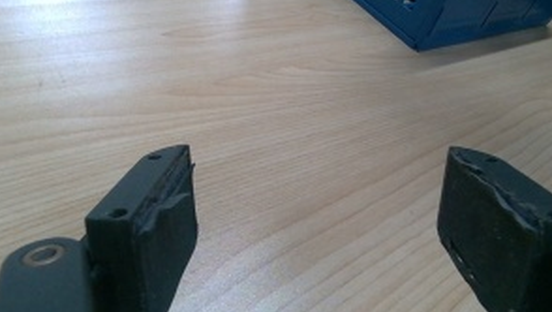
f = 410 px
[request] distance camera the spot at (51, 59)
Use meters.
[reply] 0.232 meters from the camera.
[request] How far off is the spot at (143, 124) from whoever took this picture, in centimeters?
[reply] Looks like 21.5 centimeters.
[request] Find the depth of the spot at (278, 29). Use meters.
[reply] It's roughly 0.314 meters from the lens.
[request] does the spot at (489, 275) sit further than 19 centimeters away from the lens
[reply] no
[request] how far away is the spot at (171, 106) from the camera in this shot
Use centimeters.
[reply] Approximately 22.9 centimeters.
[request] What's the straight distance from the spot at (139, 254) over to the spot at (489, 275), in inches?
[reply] About 2.7 inches apart.
